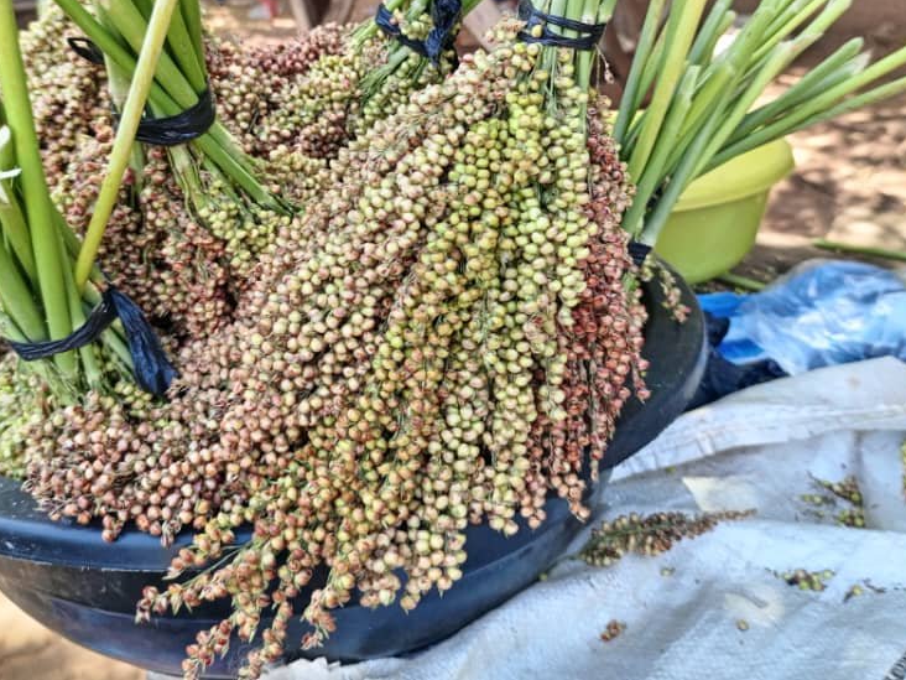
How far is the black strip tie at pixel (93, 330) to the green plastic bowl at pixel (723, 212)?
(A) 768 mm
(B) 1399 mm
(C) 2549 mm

A

